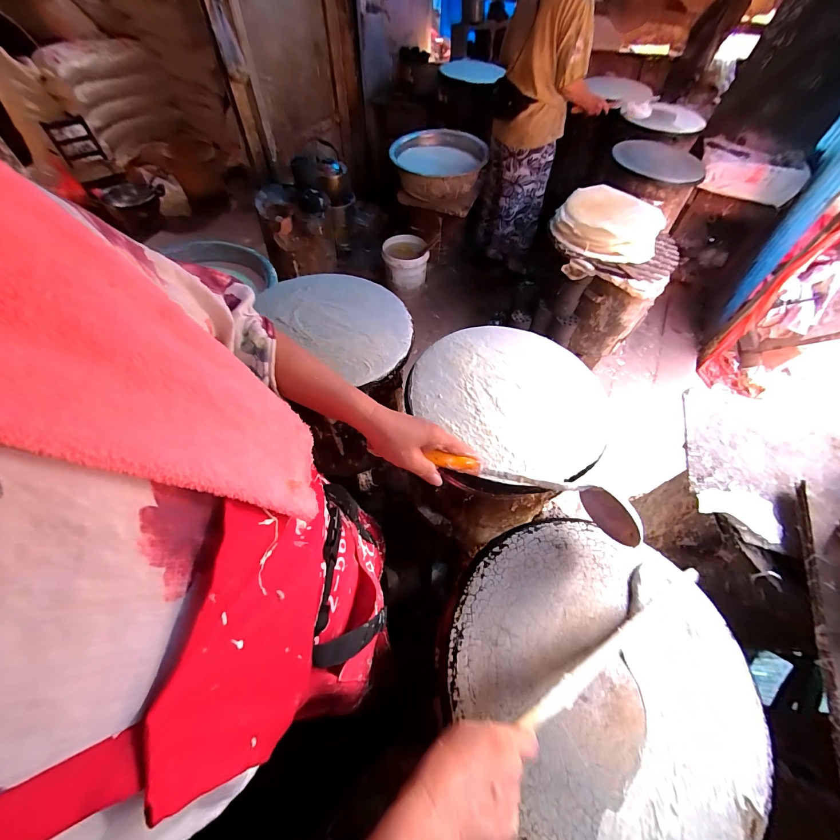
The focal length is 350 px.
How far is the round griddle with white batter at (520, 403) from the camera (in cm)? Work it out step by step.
Opposite edges: (405, 403), (609, 403)
Actual span ≈ 39.2 cm
Apparent span = 609 - 405 = 204 px
Distance = focal length × actual span / apparent span = 350 × 39.2 / 204 = 67.3 cm
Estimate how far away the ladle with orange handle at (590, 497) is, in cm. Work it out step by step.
Opposite edges: (427, 450), (643, 540)
Actual span ≈ 30.1 cm
Apparent span = √((643 - 427)² + (540 - 450)²) = 234 px
Distance = focal length × actual span / apparent span = 350 × 30.1 / 234 = 45.0 cm
